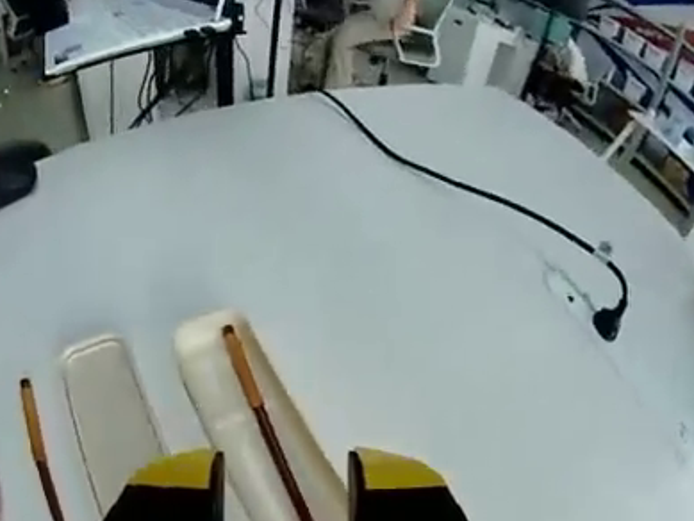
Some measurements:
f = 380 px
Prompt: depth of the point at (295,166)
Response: 0.413 metres

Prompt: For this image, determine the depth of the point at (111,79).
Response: 1.575 metres

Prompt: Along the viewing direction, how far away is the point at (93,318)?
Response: 0.232 metres

